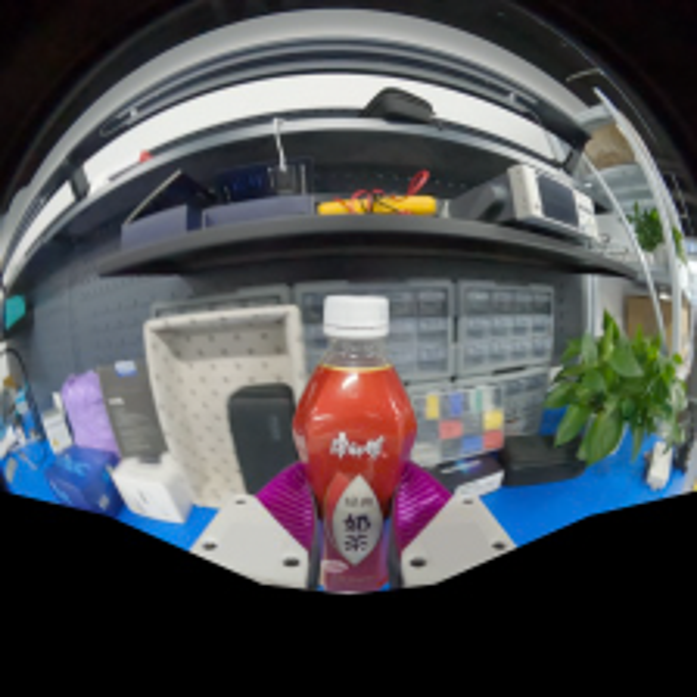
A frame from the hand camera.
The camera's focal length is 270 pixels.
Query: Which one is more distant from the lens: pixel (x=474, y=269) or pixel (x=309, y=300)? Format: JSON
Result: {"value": "pixel (x=474, y=269)"}
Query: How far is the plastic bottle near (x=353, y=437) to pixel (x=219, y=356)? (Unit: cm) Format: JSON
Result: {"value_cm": 40}
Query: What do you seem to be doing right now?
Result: Gripping a bottled drink.
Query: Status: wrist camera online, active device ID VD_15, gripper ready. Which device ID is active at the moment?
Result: VD_15
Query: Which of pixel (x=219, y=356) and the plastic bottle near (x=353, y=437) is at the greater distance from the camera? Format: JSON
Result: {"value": "pixel (x=219, y=356)"}
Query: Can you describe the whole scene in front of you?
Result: A bottle with a red label and a white cap stands between my purple-padded gripper fingers, over a blue work surface. Behind it are a beige tray, clear-fronted storage drawers, assorted boxes and a leafy green plant. A dark shelf above holds electronic equipment and a yellow item with red wires.
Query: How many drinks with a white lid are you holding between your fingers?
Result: There is one.
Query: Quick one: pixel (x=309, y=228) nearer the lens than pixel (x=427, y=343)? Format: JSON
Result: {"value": true}
